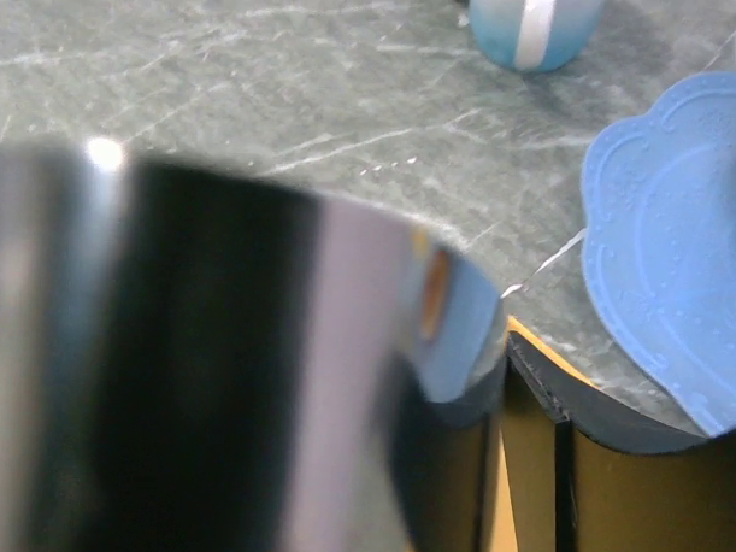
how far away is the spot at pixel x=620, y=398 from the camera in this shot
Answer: About 243 millimetres.
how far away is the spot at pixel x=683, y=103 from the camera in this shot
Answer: About 317 millimetres.
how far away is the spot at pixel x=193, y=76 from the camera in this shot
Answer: About 359 millimetres.
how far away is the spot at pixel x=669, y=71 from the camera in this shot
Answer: About 346 millimetres.
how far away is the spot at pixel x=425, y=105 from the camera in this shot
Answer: About 338 millimetres.
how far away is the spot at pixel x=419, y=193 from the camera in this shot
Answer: About 306 millimetres.
